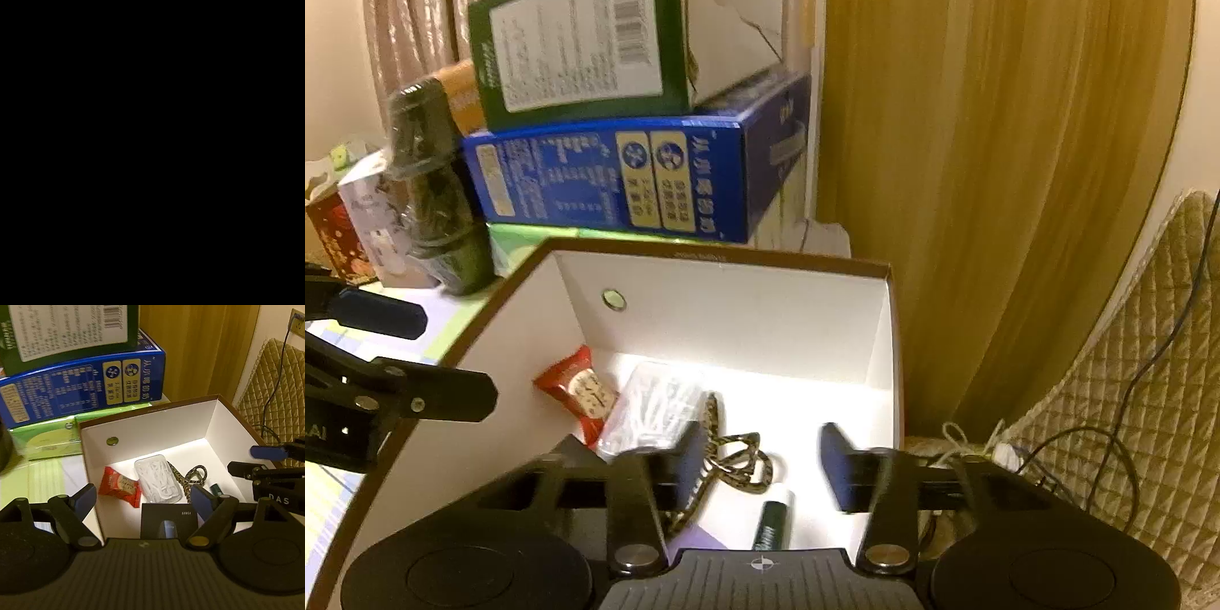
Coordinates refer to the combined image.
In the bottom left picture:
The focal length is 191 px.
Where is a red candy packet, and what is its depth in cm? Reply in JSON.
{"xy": [120, 486], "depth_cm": 28.0}
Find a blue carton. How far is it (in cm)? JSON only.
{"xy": [81, 388], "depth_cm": 26.4}
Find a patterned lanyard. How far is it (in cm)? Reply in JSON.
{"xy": [192, 476], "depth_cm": 32.8}
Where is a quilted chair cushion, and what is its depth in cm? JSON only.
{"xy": [300, 393], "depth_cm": 44.8}
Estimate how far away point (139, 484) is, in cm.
30.7
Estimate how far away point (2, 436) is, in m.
0.296
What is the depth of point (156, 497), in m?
0.283
